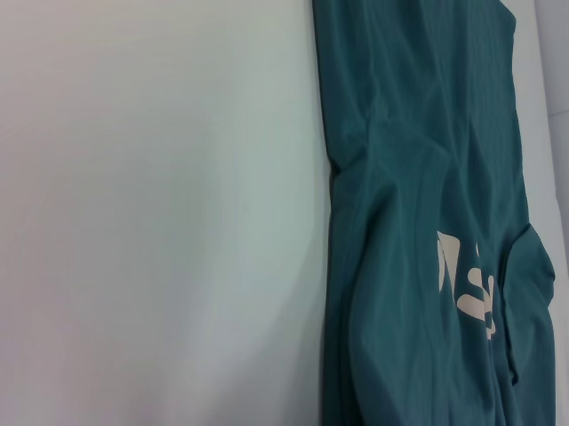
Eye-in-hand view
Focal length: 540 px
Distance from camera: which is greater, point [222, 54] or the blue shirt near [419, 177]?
the blue shirt near [419, 177]
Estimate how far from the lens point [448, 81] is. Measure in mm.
451mm
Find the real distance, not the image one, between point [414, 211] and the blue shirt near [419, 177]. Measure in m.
0.021m
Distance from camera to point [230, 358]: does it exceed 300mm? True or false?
false
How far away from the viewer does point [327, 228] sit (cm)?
24.5cm
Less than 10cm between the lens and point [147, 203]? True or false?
false
